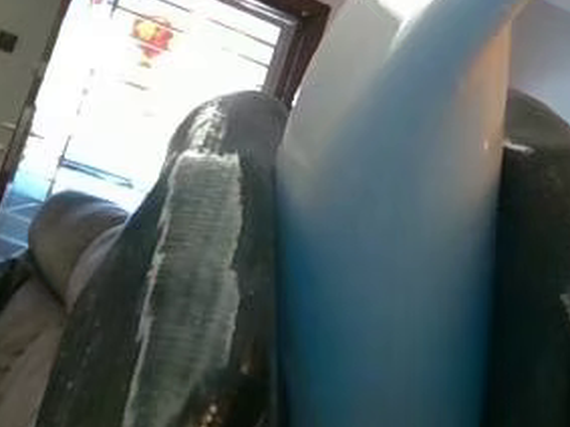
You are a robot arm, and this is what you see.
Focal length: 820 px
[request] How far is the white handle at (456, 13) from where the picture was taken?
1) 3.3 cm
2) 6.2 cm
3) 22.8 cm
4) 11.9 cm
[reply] 2)
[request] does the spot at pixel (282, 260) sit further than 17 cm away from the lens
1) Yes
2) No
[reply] 2)
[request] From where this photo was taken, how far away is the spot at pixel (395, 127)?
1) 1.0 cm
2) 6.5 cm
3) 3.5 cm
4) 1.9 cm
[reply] 2)
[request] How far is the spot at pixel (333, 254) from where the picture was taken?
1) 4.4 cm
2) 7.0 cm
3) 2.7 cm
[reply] 2)
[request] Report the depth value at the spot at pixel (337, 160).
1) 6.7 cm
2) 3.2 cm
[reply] 1)
